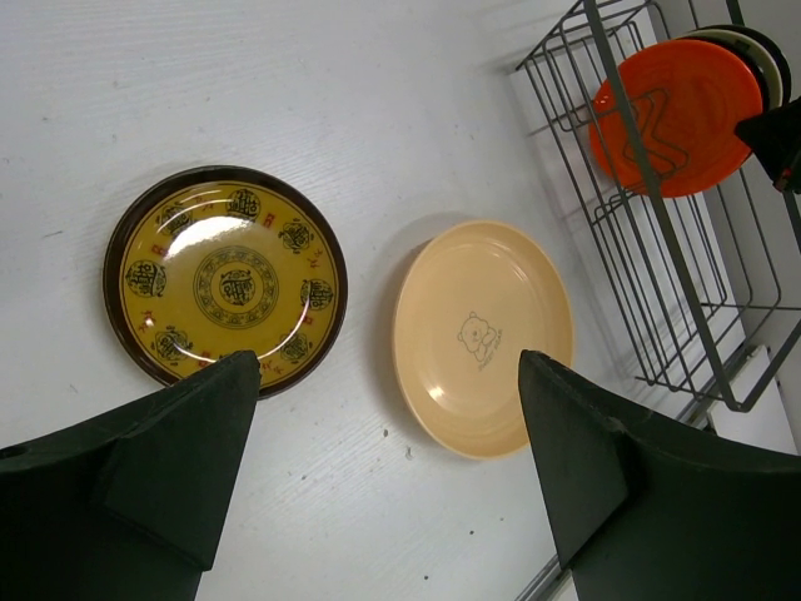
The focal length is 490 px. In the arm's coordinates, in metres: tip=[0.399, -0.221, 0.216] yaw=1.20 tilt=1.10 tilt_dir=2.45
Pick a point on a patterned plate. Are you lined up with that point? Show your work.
Patterned plate: pixel (227, 263)
Where the gripper would land if lowered straight down: (233, 364)
Gap right in the picture ≈ -0.007 m
Gap up in the picture ≈ 0.065 m
Picture right, in the arm's axes = (cos(yaw), sin(yaw)) = (cos(1.20), sin(1.20)) = (0.362, 0.932)
Picture up, in the arm's axes = (-sin(yaw), cos(yaw)) = (-0.932, 0.362)
Move = gap right × picture right + gap up × picture up = -0.007 × (0.362, 0.932) + 0.065 × (-0.932, 0.362) = (-0.063, 0.017) m
Target = tip + move = (0.399, -0.221) + (-0.063, 0.017) = (0.336, -0.204) m
Length of the move = √((-0.063)² + 0.017²) = 0.065 m
Lined up (within 0.02 m)? 0.065 ≥ 0.02, so no
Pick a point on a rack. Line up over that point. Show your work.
Rack: pixel (680, 259)
Where the gripper would land if lowered straight down: (233, 364)
Gap right in the picture ≈ 0.348 m
Gap up in the picture ≈ 0.086 m
Picture right, in the arm's axes = (cos(yaw), sin(yaw)) = (cos(1.20), sin(1.20)) = (0.362, 0.932)
Picture up, in the arm's axes = (-sin(yaw), cos(yaw)) = (-0.932, 0.362)
Move = gap right × picture right + gap up × picture up = 0.348 × (0.362, 0.932) + 0.086 × (-0.932, 0.362) = (0.046, 0.355) m
Target = tip + move = (0.399, -0.221) + (0.046, 0.355) = (0.445, 0.134) m
Length of the move = √(0.046² + 0.355²) = 0.358 m
Lined up to begin with (within 0.02 m)? 0.358 ≥ 0.02, so no
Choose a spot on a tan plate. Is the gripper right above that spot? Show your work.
Tan plate: pixel (482, 299)
Where the gripper would land if lowered straight down: (233, 364)
Gap right in the picture ≈ 0.210 m
Gap up in the picture ≈ 0.055 m
Picture right, in the arm's axes = (cos(yaw), sin(yaw)) = (cos(1.20), sin(1.20)) = (0.362, 0.932)
Picture up, in the arm's axes = (-sin(yaw), cos(yaw)) = (-0.932, 0.362)
Move = gap right × picture right + gap up × picture up = 0.210 × (0.362, 0.932) + 0.055 × (-0.932, 0.362) = (0.025, 0.216) m
Target = tip + move = (0.399, -0.221) + (0.025, 0.216) = (0.424, -0.005) m
Length of the move = √(0.025² + 0.216²) = 0.217 m
Lined up (within 0.02 m)? 0.217 ≥ 0.02, so no
